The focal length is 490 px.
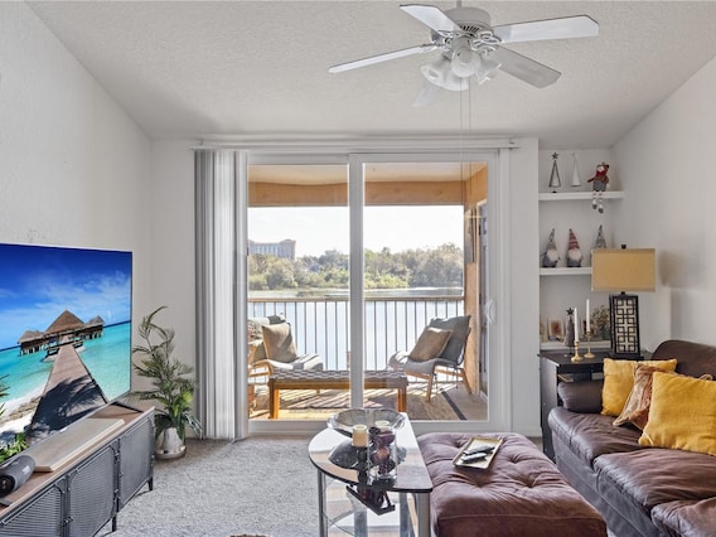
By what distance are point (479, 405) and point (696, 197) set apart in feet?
7.07

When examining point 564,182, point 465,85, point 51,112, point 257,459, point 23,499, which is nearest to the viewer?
point 23,499

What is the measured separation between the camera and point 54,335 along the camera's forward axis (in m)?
2.26

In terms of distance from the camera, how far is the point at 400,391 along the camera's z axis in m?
3.98

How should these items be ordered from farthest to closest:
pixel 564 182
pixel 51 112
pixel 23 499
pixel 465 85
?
pixel 564 182, pixel 51 112, pixel 465 85, pixel 23 499

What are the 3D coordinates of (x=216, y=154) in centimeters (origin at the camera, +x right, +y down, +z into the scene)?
(-112, -91, 391)

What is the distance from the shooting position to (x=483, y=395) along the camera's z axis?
13.1 feet

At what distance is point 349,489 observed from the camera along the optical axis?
2128mm

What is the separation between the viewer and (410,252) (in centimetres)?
399

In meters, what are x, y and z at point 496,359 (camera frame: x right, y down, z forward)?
(1.12, 0.74, 3.97)

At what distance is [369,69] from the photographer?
2.96m

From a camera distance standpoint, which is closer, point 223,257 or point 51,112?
point 51,112

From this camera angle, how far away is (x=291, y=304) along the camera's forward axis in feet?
13.2

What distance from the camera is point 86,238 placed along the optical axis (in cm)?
299

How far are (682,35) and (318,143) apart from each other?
8.06 ft

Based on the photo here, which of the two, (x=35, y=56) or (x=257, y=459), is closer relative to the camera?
(x=35, y=56)

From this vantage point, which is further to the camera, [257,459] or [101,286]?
[257,459]

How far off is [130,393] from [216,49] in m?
2.22

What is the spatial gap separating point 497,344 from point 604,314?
0.99 meters

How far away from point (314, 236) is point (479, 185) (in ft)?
4.63

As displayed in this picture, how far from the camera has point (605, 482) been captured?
7.48 ft

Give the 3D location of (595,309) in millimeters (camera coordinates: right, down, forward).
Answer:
(2028, 349, 4143)

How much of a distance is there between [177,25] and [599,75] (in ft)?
8.16
